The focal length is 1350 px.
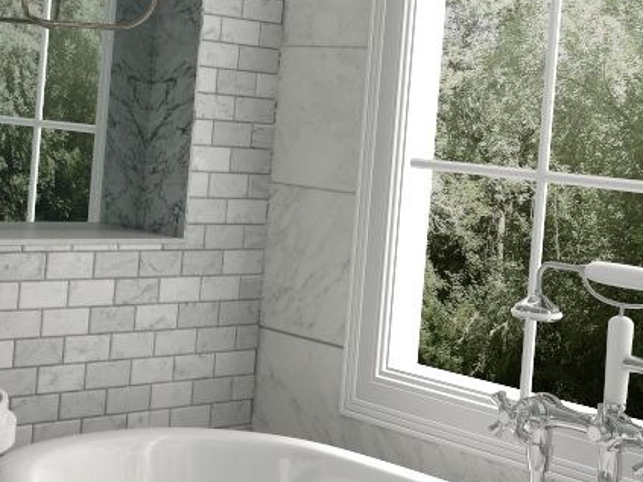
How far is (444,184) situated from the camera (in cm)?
988

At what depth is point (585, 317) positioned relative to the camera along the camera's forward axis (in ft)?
29.5

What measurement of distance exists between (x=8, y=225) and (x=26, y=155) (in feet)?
0.58

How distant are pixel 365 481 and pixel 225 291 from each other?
0.79 m

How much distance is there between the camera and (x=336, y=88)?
342 centimetres

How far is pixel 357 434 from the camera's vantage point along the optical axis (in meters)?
3.37

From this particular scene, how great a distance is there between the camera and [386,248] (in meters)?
3.29

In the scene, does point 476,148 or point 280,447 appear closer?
point 280,447

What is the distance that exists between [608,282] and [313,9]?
1.23 meters

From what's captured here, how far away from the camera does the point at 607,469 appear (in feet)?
8.67

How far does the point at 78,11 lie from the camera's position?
3337mm

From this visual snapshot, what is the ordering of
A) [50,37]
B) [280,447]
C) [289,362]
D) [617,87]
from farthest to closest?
[617,87] > [289,362] > [50,37] > [280,447]

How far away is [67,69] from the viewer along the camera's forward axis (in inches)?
131

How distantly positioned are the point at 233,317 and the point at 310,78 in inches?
25.9

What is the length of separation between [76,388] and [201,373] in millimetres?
380

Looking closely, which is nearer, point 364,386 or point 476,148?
point 364,386

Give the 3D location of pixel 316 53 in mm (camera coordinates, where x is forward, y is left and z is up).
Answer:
(3468, 12, 485)

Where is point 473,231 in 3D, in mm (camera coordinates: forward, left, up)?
(9689, -1089, 69)

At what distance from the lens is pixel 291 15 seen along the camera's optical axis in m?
3.54

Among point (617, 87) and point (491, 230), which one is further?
point (491, 230)

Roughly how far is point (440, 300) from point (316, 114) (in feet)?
21.5

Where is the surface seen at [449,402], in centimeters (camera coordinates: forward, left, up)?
(315, -29, -37)

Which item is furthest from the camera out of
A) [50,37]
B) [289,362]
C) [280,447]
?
[289,362]
